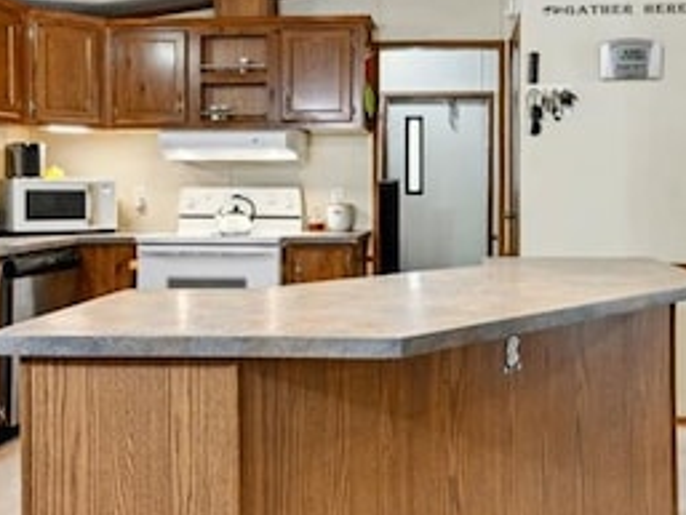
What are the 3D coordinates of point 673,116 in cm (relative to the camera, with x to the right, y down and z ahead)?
(164, -70, 406)

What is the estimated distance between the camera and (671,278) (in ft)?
7.80

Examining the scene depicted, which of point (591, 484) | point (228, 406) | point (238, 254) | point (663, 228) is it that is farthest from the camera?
point (238, 254)

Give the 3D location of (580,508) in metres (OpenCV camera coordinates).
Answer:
(0.63, 0.66, 2.24)

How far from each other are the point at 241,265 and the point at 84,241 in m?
0.88

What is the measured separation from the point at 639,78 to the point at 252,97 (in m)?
2.37

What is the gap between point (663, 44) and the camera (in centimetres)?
404

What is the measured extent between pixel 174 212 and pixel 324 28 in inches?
61.0

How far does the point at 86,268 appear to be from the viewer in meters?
4.98

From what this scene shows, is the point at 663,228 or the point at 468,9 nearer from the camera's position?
the point at 663,228

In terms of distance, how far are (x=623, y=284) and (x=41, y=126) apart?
398cm

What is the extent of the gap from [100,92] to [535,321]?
412cm

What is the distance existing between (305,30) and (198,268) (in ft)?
5.19

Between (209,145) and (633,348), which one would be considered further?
(209,145)

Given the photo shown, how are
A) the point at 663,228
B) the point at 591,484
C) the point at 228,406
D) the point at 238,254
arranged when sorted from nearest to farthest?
the point at 228,406, the point at 591,484, the point at 663,228, the point at 238,254

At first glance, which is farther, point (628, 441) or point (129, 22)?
point (129, 22)

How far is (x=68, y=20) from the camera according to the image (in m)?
5.13

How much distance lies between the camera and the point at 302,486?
1.66 meters

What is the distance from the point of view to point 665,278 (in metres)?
2.38

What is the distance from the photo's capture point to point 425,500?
1854 millimetres

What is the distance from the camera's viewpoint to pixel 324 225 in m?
5.52

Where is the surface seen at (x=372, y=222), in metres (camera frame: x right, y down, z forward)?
(0.20, -0.23, 5.51)

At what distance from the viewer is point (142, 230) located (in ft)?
18.6
